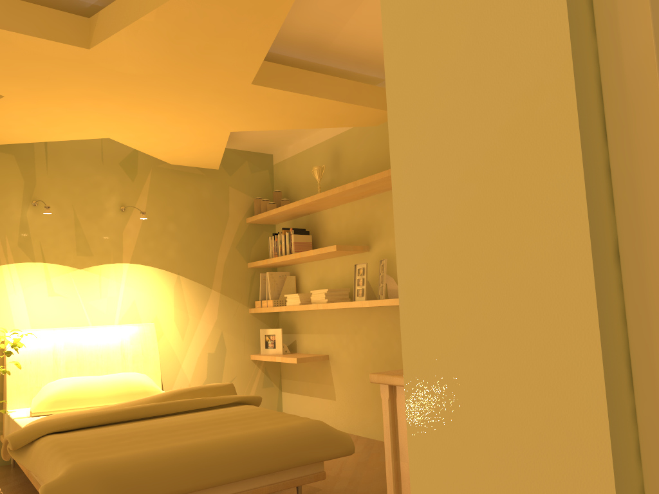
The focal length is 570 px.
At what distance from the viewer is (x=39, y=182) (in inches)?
163

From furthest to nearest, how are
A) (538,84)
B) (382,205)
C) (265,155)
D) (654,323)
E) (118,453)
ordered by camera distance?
(265,155) > (382,205) > (118,453) > (538,84) > (654,323)

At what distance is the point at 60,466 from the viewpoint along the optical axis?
2.08 m

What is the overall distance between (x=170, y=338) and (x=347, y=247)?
1.67m

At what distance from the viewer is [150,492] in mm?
2065

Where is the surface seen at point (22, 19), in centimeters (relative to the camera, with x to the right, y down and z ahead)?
(-131, -97, 244)

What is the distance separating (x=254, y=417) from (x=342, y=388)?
1695 millimetres

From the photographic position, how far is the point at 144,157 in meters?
4.62

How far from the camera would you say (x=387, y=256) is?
3983 mm

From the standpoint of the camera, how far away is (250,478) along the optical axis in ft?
7.55

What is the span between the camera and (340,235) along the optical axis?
444 centimetres

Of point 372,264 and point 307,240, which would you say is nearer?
point 372,264

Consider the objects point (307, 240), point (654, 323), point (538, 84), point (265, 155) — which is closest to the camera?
point (654, 323)

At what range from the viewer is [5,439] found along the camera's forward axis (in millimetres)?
2520

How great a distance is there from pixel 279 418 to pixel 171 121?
1.99 m

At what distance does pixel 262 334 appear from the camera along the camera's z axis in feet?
16.1

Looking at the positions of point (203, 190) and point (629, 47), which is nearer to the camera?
point (629, 47)

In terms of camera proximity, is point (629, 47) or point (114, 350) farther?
point (114, 350)

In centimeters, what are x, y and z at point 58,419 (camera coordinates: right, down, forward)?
(-125, 79, 263)

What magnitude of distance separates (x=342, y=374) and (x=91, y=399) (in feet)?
5.87

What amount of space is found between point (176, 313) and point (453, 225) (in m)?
4.07

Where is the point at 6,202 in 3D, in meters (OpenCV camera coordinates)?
(-2.27, -0.31, 4.01)

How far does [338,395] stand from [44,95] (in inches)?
113
